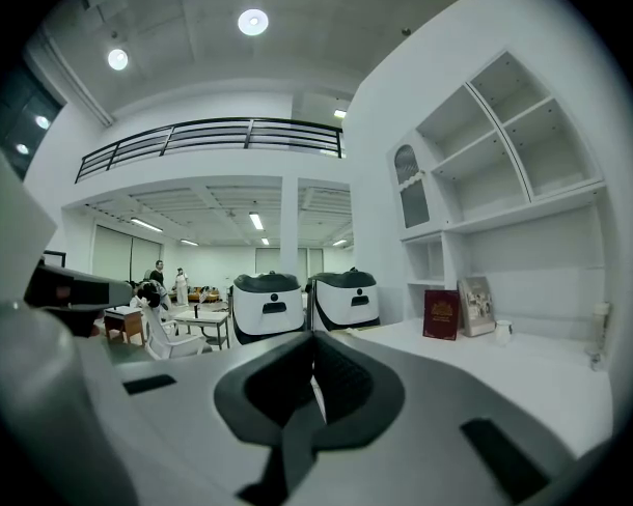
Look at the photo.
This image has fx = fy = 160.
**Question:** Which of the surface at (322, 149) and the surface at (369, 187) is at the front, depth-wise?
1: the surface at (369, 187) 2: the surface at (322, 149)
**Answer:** 1

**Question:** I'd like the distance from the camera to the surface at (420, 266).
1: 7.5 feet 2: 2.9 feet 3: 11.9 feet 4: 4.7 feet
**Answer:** 2

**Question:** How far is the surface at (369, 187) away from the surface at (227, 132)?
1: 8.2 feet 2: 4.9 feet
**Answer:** 1

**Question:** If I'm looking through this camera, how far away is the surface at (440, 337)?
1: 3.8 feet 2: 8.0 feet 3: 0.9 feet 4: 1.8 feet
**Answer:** 4

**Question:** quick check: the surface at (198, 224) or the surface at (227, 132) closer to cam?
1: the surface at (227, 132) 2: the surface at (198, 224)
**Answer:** 1

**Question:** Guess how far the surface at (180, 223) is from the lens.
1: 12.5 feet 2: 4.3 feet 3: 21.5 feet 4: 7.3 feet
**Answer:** 1

